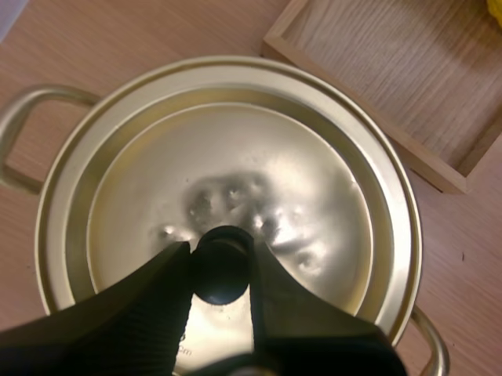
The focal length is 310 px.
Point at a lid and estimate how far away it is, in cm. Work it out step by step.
Pixel: (208, 142)
Endpoints: (49, 175), (416, 209)
Size in pixels = sqrt((416 - 49)**2 + (209 - 175)**2) = 369 px
True size ~ 16.3 cm
Distance from the camera = focal length * true size / size in pixels = 310 * 16.3 / 369 = 13.7 cm
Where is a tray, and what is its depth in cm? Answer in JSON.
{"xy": [417, 62], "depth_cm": 20.0}
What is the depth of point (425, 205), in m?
0.215
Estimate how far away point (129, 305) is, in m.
0.073
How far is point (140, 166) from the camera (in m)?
0.143
